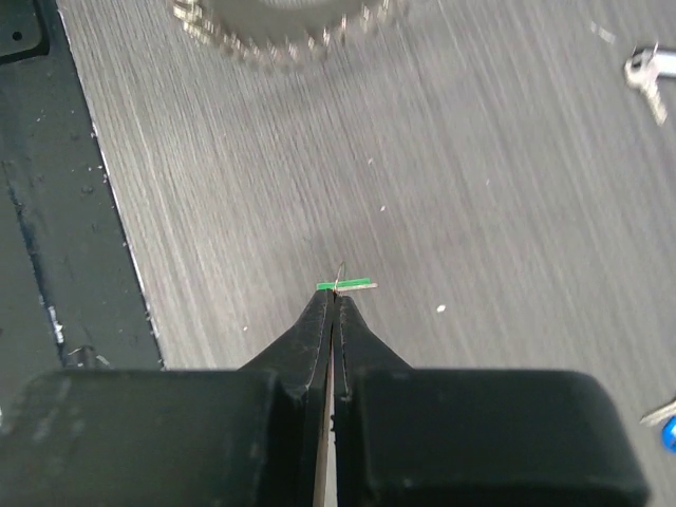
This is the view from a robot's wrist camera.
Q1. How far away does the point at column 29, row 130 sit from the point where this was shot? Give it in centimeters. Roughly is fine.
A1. Its depth is about 27 cm.

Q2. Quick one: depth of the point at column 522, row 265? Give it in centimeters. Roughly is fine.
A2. About 29 cm from the camera.

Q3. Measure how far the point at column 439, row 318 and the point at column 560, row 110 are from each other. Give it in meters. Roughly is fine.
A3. Around 0.18 m, point to point.

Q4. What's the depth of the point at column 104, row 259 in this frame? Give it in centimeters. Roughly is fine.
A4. Somewhere near 27 cm.

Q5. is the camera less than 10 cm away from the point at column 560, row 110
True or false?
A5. false

